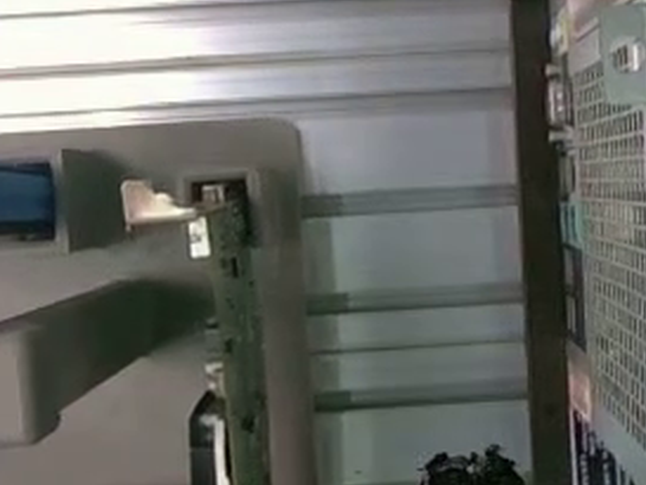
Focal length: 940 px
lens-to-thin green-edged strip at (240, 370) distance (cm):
31.5
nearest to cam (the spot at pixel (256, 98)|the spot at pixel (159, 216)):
spot at pixel (159, 216)
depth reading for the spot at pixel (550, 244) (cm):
35.4
